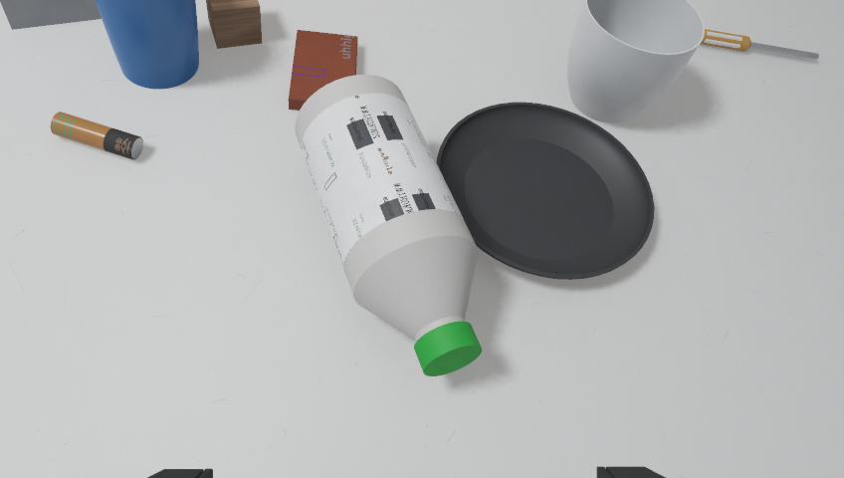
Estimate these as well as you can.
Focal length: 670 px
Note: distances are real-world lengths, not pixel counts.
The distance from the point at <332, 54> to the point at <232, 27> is 2.7 in.
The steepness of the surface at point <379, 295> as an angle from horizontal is 72 deg.
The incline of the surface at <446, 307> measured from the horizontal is 34 deg.
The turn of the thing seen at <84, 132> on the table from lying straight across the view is 15 deg.
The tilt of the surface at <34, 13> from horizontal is 90 deg.
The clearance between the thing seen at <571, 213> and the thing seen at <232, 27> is 6.0 in.
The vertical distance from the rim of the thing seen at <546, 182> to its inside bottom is 0.5 in.
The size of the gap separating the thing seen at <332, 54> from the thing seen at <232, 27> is 0.9 in.
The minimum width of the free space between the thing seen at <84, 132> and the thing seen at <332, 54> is 3.6 in.
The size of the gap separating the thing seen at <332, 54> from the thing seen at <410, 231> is 1.3 in.
